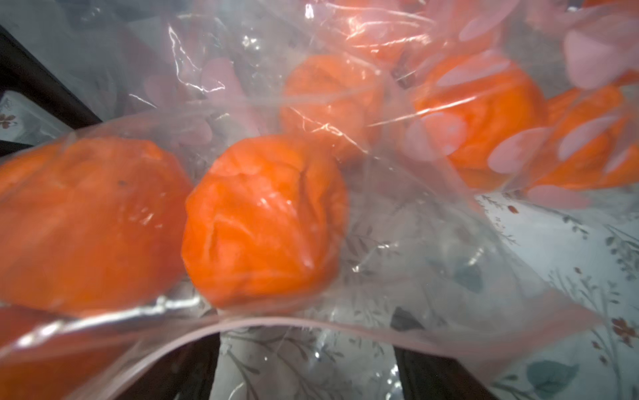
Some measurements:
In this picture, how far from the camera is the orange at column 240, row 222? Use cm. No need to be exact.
roughly 8 cm
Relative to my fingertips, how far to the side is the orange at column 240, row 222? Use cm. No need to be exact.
3 cm to the left
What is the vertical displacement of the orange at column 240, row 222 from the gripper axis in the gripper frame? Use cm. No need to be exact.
4 cm up
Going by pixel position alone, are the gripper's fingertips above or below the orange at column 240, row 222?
below
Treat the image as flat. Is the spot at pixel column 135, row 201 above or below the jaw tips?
above
